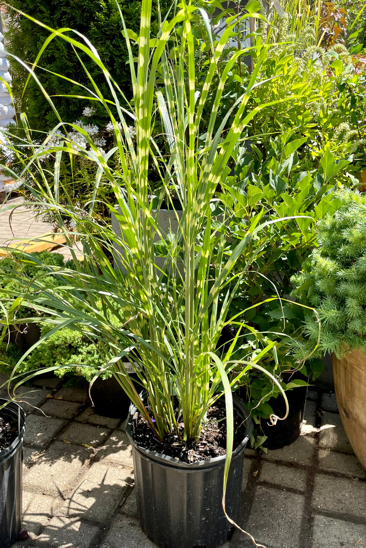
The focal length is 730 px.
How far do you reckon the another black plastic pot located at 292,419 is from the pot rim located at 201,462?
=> 0.43 metres
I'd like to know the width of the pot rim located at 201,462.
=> 0.23 metres
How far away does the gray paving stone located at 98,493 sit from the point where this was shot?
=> 1.70 metres
